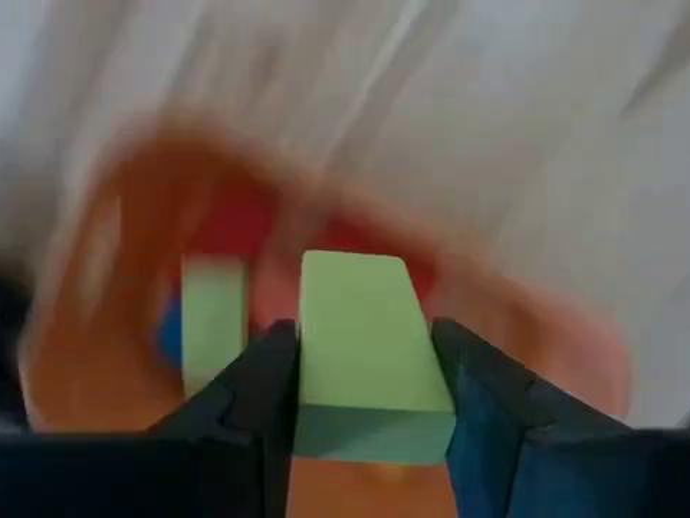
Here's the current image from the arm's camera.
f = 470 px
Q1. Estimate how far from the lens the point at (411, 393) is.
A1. 89 millimeters

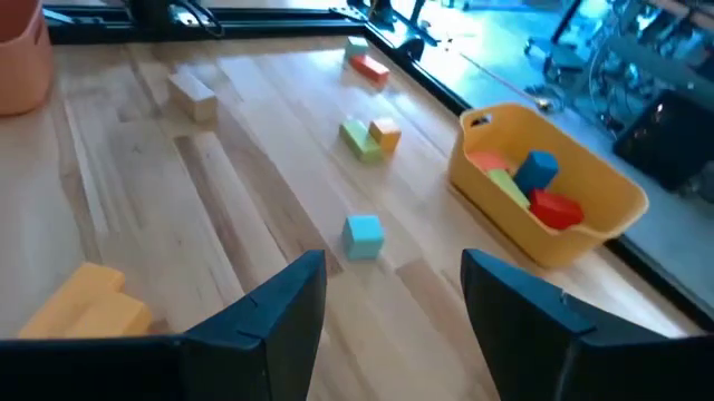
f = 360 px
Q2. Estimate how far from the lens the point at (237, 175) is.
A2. 380 millimeters

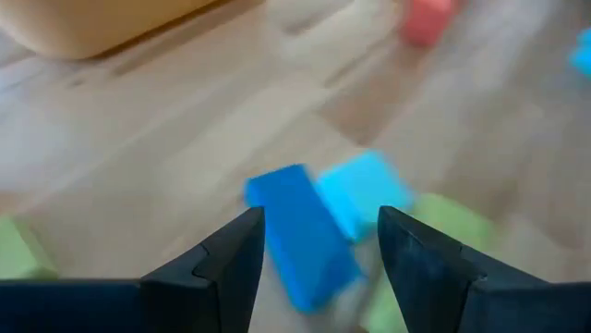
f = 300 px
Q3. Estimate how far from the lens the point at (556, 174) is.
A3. 193 millimeters

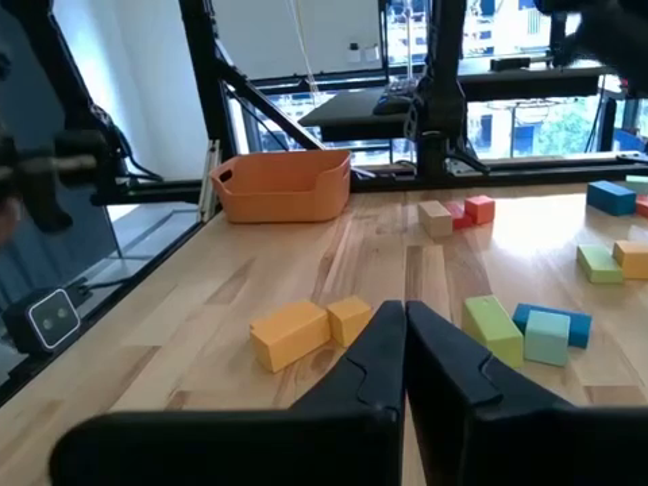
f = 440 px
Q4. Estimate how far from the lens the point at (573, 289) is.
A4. 408 millimeters

